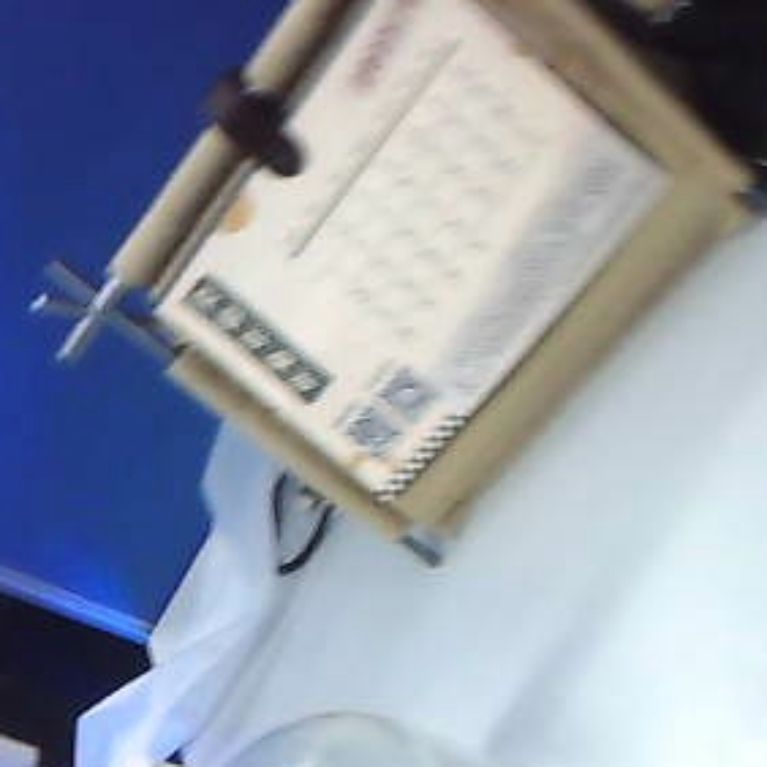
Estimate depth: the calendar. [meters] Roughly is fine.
0.44 m
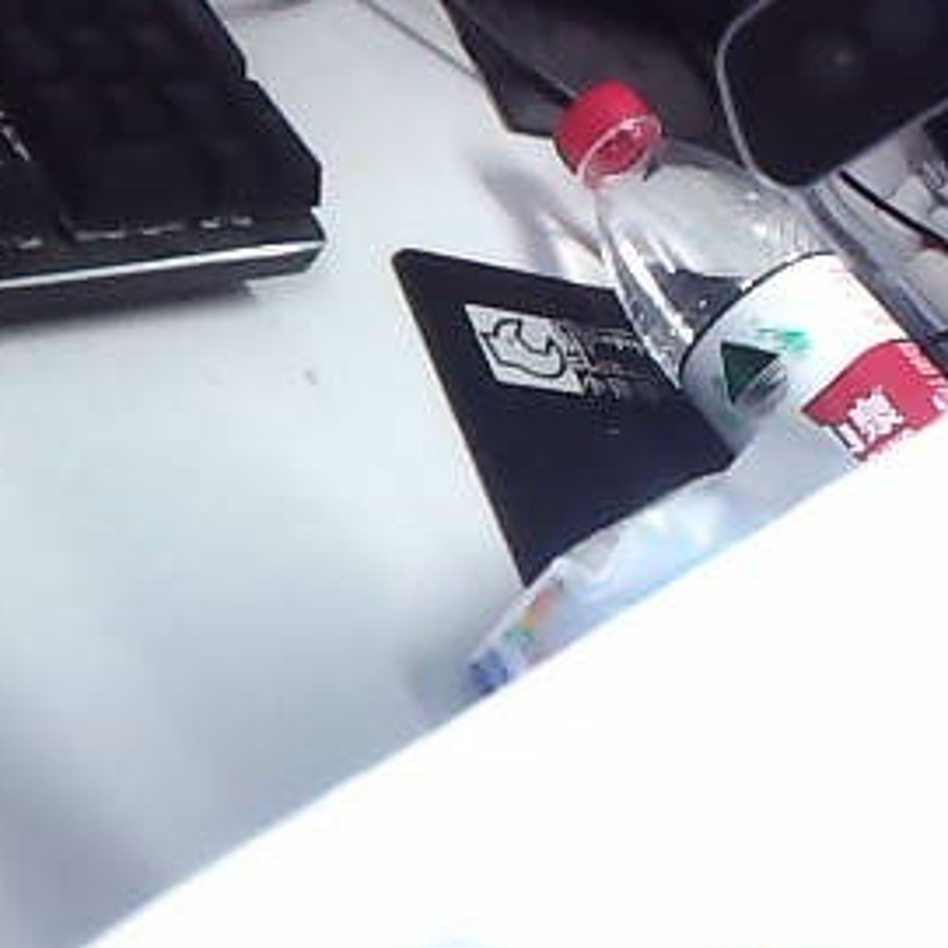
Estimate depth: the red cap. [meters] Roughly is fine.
0.50 m
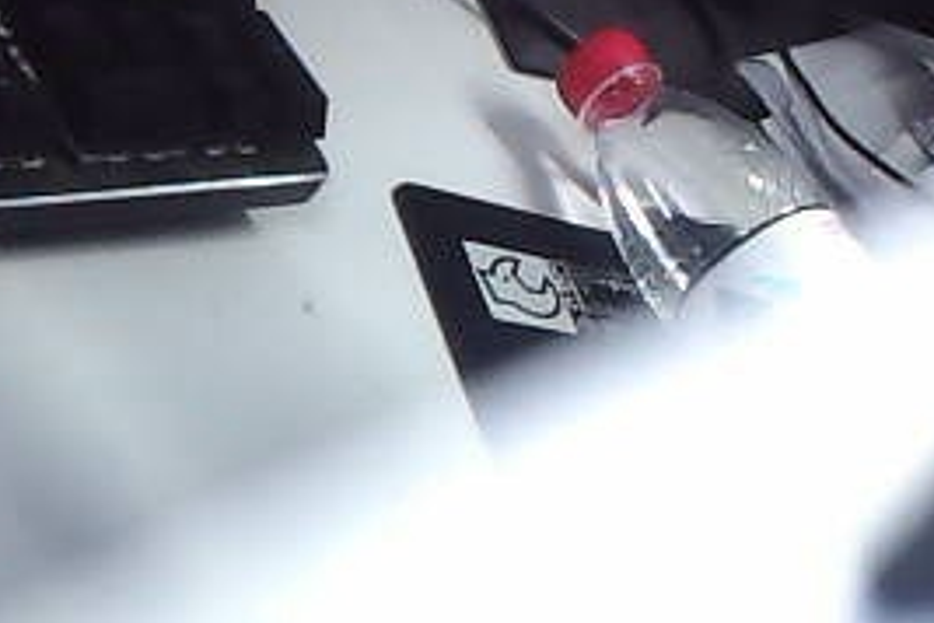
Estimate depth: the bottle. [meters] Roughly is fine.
0.54 m
